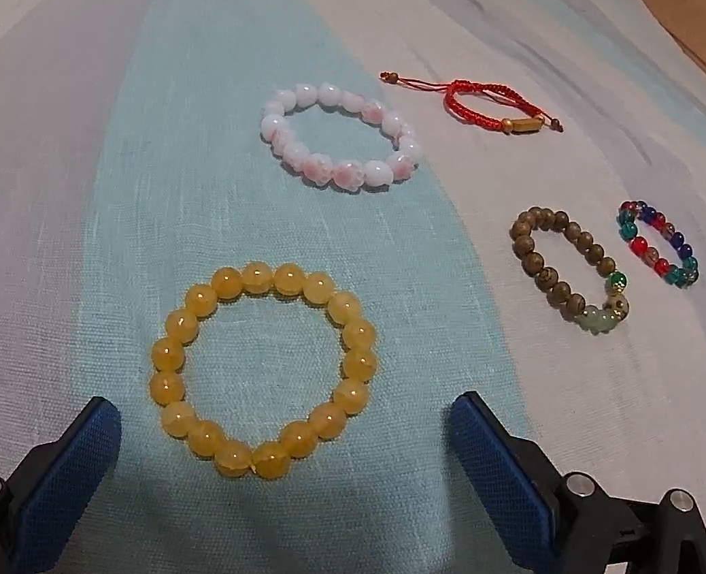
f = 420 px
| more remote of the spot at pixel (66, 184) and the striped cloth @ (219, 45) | the striped cloth @ (219, 45) |
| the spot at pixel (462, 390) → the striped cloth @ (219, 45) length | 24.1 cm |
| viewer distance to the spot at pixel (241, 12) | 26.8 cm |
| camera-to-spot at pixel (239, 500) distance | 9.6 cm |
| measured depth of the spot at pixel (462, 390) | 12.7 cm |
